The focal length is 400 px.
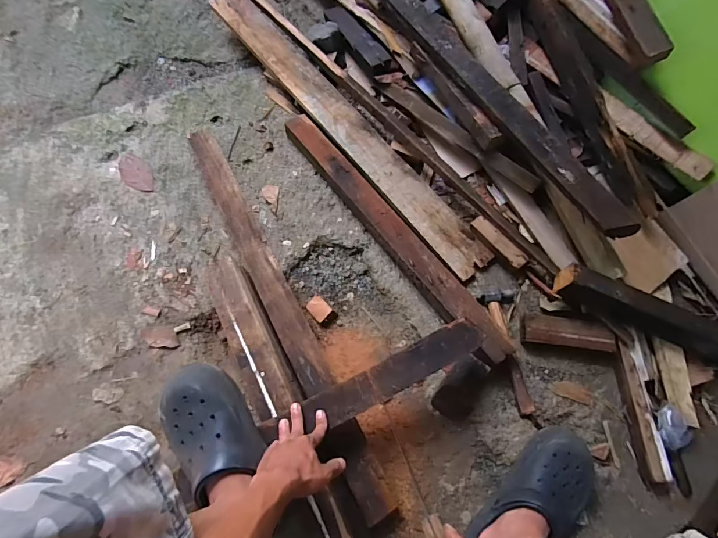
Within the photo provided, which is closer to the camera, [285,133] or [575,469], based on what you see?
[575,469]

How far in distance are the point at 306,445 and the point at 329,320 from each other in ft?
1.05

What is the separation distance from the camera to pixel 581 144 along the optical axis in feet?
3.05

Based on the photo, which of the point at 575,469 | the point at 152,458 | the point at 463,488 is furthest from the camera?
the point at 463,488

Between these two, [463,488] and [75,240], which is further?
[75,240]

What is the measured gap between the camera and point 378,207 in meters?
0.87

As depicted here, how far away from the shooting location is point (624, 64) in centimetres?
86.1

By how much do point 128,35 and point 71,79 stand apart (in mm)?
216

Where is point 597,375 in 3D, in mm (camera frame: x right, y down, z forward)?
(488, 216, 811)

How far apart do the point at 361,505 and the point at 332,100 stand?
2.901 feet

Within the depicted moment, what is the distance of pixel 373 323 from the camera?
84.8cm

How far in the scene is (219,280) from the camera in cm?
77.9

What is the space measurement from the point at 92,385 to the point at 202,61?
2.930ft

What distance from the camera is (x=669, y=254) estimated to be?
83.7cm

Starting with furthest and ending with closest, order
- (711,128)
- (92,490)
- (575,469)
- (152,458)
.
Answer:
(711,128) → (575,469) → (152,458) → (92,490)

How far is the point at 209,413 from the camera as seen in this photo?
57.7 cm

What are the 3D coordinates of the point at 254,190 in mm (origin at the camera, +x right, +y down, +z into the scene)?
(-249, -189, 944)

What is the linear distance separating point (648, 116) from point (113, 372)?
1.26 meters

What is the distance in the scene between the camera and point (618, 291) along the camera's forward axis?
73.0cm

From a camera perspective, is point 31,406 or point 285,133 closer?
point 31,406

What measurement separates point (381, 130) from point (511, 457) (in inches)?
31.40

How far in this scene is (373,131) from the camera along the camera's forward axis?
3.172ft

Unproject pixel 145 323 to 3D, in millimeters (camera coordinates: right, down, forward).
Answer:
(-441, 110, 837)
